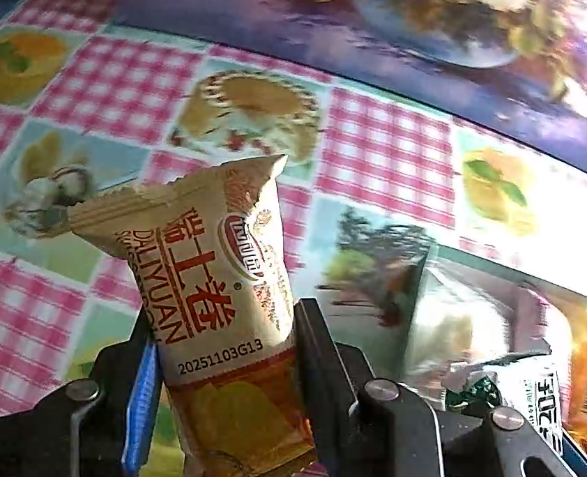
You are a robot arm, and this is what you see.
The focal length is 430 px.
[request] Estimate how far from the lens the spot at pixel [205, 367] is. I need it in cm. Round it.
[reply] 10 centimetres.
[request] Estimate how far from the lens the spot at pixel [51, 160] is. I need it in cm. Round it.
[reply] 29 centimetres.
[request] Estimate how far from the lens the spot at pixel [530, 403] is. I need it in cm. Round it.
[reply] 14 centimetres.
